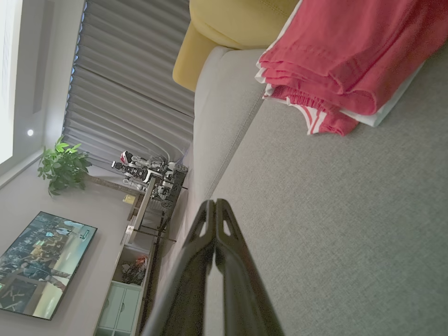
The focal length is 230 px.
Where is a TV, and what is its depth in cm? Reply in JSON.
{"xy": [24, 283], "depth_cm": 205.1}
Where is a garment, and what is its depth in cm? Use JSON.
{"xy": [352, 45], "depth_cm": 17.0}
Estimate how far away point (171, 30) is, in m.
2.791
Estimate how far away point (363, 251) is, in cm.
16.4
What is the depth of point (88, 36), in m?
2.854
